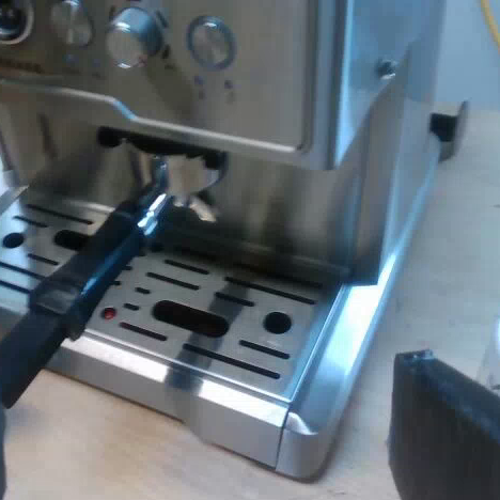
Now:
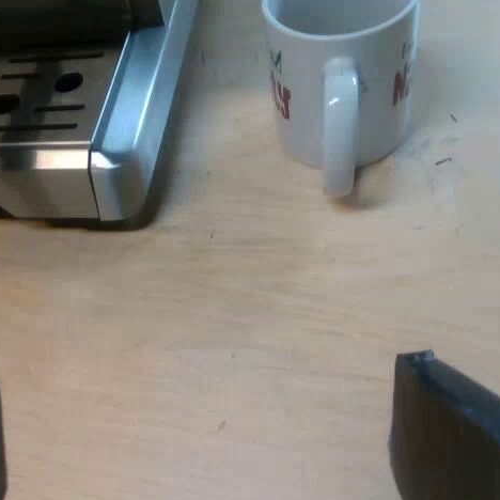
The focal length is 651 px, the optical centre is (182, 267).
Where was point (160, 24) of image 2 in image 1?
[374, 283]
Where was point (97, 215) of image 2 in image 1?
[274, 464]
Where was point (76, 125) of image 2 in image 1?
[278, 376]
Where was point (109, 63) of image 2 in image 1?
[319, 314]
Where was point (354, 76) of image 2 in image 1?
out of view
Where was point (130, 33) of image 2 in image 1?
[344, 287]
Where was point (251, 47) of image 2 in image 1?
[449, 311]
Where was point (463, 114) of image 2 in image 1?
out of view
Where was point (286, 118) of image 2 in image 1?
hidden
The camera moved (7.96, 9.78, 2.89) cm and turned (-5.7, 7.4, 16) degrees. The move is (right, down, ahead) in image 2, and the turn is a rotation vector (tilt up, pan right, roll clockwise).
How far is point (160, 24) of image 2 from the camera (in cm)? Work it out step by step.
In image 1: (374, 283)
Lens distortion: small
Without the rotation = (374, 283) rotated by (5.7, -7.4, -16) degrees = (276, 178)
Disparity in y = 178 − 24 = 154 px
Pixels from centre = 178 − 267 = -89 px
Depth = (focal length × move down − pixels from centre × move ahead) ÷ disparity = (651 × 9.78 − (-89) × 2.89) ÷ 154 = (6366.78 − (-257.21)) ÷ 154 = 6623.99 ÷ 154 = 43.0 cm
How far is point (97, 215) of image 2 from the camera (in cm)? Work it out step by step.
In image 1: (274, 464)
Lens distortion: small
Without the rotation = (274, 464) rotated by (5.7, -7.4, -16) degrees = (229, 374)
Disparity in y = 374 − 215 = 159 px
Pixels from centre = 374 − 267 = 107 px
Depth = (focal length × move down − pixels from centre × move ahead) ÷ disparity = (651 × 9.78 − 107 × 2.89) ÷ 159 = (6366.78 − 309.23) ÷ 159 = 6057.55 ÷ 159 = 38.1 cm
